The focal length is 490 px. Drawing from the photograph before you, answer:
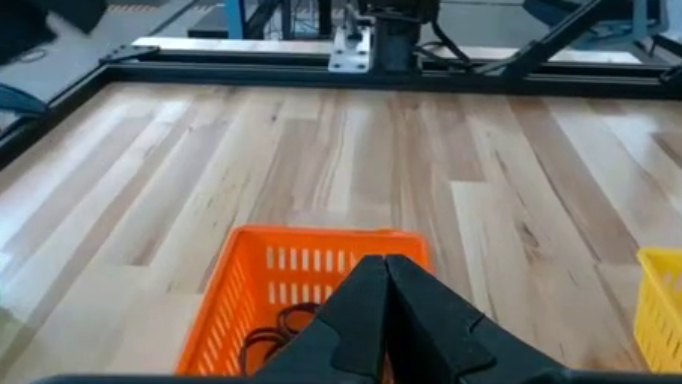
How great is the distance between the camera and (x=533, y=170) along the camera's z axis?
449 millimetres

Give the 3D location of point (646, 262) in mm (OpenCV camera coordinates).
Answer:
(165, 38, 261)

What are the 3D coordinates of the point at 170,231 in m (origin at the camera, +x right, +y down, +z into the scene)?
(-0.130, 0.030, 0.373)

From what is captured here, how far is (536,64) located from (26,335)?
1.841 ft

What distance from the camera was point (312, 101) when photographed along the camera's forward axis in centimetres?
57.4

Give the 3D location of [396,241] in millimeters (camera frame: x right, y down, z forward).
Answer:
(32, 28, 279)

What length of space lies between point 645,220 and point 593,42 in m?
2.43

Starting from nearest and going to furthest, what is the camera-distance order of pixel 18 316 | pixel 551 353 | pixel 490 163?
1. pixel 551 353
2. pixel 18 316
3. pixel 490 163

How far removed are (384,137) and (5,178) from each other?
13.99 inches

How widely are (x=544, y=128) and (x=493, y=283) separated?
259mm

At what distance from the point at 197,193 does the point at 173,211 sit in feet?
0.10

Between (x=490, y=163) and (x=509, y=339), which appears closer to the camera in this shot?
(x=509, y=339)

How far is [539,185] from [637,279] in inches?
4.73

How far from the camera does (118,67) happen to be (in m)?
0.62

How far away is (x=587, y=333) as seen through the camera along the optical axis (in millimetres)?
292

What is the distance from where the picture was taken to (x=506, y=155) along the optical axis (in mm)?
470

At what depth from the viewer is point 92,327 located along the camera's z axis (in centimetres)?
29.5

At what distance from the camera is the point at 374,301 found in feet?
0.26

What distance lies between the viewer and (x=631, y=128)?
0.52 metres

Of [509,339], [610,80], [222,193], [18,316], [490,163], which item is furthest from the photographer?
[610,80]

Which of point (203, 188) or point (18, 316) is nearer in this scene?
point (18, 316)

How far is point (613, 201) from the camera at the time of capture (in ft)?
1.34

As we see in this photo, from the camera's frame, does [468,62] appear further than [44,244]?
Yes
